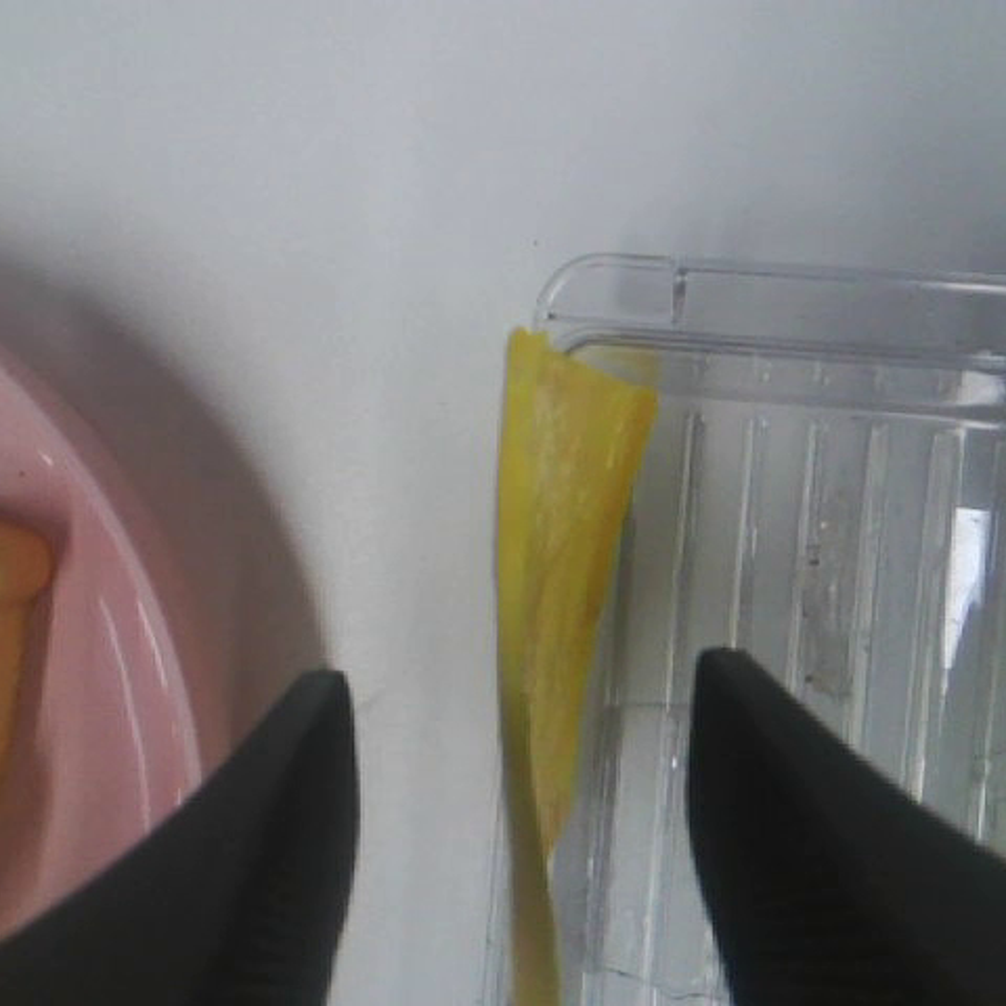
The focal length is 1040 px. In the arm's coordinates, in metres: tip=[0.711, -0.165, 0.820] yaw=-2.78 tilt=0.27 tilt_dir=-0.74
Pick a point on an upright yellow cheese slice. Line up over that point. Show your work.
Upright yellow cheese slice: pixel (566, 525)
Where the gripper would land: (513, 702)
Offset right in the image: about 0.005 m
Offset up in the image: about 0.018 m
Image right, in the arm's axes = (cos(yaw), sin(yaw)) = (cos(-2.78), sin(-2.78)) = (-0.935, -0.354)
Image up, in the arm's axes = (-sin(yaw), cos(yaw)) = (0.354, -0.935)
Move = offset right * image right + offset up * image up = 0.005 * (-0.935, -0.354) + 0.018 * (0.354, -0.935) = (0.002, -0.019) m
Target = tip + move = (0.711, -0.165) + (0.002, -0.019) = (0.713, -0.184) m
Distance to move = sqrt(0.002^2 + (-0.019)^2) = 0.019 m
Lined up before the move (within 0.02 m)? 0.019 < 0.02, so yes
